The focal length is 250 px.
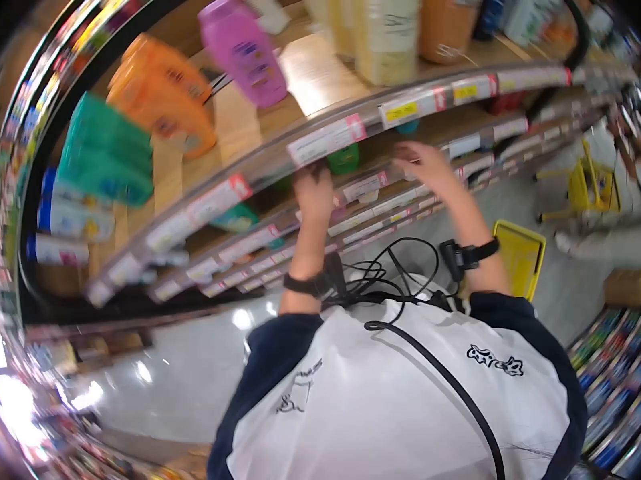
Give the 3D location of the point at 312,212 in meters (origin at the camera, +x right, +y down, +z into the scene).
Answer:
(-0.013, -0.041, 0.376)

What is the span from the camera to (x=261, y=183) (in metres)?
0.308

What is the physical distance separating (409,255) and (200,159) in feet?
3.957

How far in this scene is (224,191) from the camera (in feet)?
0.975

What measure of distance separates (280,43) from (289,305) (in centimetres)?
42.5

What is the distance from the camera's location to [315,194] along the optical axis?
1.218ft

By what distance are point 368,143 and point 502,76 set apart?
0.289m

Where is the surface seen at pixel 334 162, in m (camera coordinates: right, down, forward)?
(0.025, -0.143, 0.437)

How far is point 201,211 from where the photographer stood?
1.007 ft

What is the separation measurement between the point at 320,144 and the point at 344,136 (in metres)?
0.032

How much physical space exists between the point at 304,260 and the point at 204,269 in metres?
0.303

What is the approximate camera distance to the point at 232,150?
290 millimetres

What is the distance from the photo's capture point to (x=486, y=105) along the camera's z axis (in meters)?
0.436

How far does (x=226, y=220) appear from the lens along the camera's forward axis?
0.421m

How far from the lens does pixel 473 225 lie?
31.4 cm

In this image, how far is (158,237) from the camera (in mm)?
312

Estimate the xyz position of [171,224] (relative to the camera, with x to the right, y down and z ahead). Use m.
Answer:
(-0.211, -0.024, 0.305)
